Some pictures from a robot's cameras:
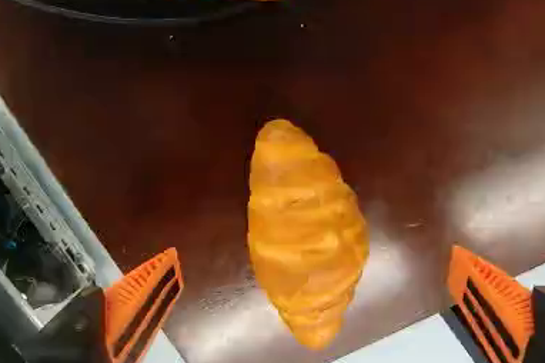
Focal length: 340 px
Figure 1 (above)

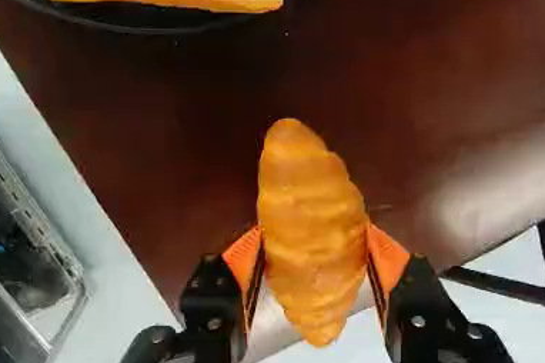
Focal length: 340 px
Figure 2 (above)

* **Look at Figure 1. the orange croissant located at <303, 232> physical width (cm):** 7
